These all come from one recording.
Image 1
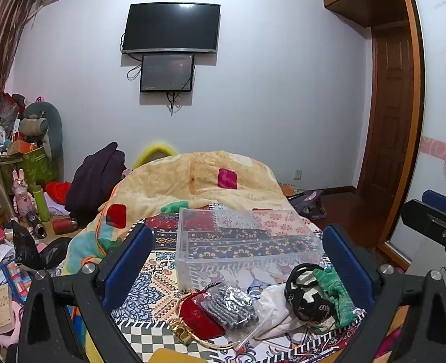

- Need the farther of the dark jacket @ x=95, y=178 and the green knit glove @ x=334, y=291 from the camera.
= dark jacket
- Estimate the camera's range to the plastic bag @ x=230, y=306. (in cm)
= 23.1
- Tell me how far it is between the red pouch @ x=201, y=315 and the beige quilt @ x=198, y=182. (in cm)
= 59.8
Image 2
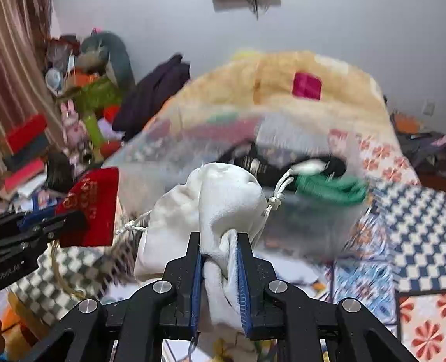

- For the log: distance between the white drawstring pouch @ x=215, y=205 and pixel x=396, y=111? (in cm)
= 161.9
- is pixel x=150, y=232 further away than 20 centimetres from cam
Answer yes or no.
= no
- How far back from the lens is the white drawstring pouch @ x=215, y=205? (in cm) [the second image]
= 11.8
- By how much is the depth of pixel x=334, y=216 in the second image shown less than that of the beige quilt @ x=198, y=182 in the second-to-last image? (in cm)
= 63.2
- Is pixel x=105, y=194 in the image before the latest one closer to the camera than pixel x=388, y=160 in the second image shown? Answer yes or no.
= no
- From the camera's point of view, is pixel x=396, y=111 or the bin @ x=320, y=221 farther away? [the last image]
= pixel x=396, y=111
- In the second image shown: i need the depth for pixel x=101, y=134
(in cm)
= 103.6
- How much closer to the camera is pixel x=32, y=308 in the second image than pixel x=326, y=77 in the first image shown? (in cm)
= 139.8
